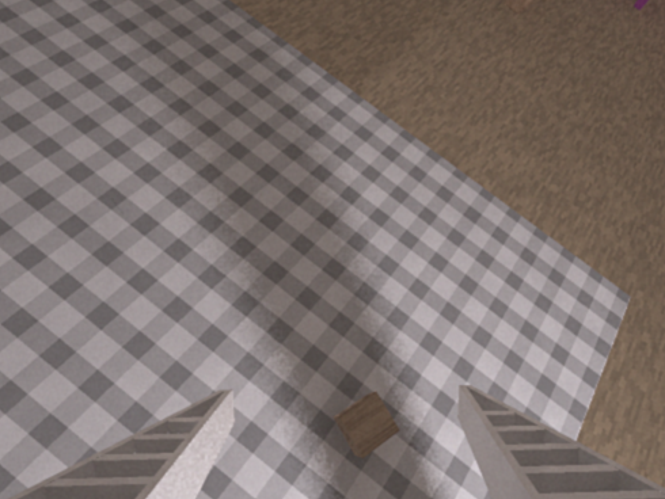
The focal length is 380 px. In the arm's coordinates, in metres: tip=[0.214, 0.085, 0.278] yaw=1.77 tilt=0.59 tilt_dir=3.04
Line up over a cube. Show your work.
Cube: pixel (367, 425)
Going straight down, the gripper lands at: (304, 418)
Offset right in the image ≈ 0.041 m
Offset up in the image ≈ -0.006 m
Image right, in the arm's axes = (cos(yaw), sin(yaw)) = (cos(1.77), sin(1.77)) = (-0.198, 0.980)
Image up, in the arm's axes = (-sin(yaw), cos(yaw)) = (-0.980, -0.198)
Move = offset right × image right + offset up × image up = 0.041 × (-0.198, 0.980) + (-0.006) × (-0.980, -0.198) = (-0.002, 0.041) m
Goal = tip + move = (0.214, 0.085) + (-0.002, 0.041) = (0.212, 0.126) m
Distance to move = √((-0.002)² + 0.041²) = 0.041 m
Lined up before moving (within 0.02 m)? 0.041 ≥ 0.02, so no
